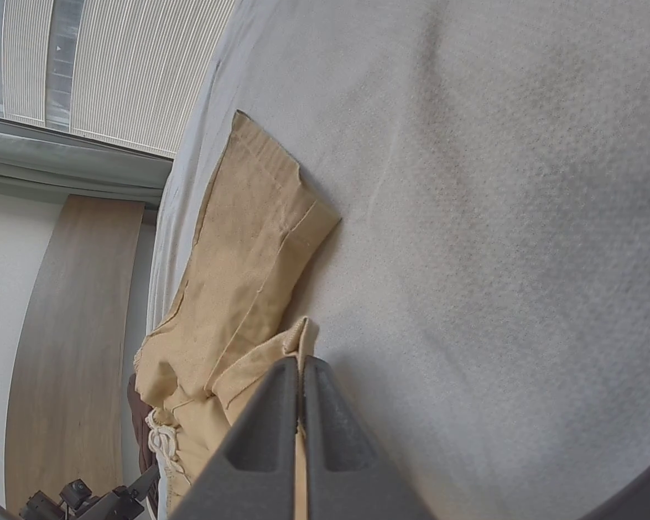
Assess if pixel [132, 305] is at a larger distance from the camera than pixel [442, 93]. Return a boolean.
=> True
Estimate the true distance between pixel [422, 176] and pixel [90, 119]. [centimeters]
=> 154.3
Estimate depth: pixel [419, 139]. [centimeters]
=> 9.4
